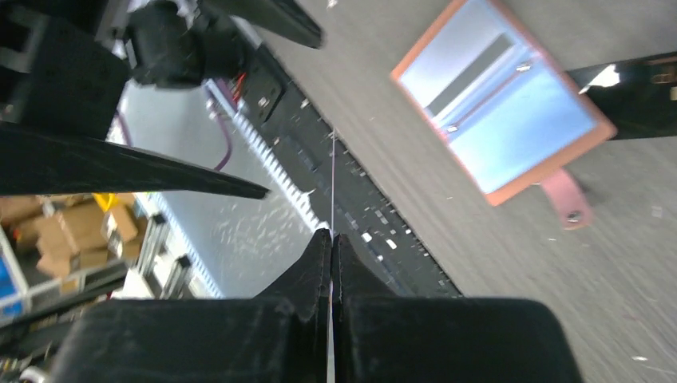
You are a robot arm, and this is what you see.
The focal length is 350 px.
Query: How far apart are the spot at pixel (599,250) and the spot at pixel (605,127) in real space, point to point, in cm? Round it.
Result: 10 centimeters
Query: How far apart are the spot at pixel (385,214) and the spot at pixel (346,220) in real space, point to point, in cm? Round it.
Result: 6 centimeters
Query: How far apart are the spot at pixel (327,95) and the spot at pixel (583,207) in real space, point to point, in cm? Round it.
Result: 27 centimeters
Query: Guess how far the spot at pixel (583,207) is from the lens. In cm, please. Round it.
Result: 25 centimeters
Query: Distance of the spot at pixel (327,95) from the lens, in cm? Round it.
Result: 40 centimeters
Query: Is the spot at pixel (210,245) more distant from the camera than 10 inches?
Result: Yes
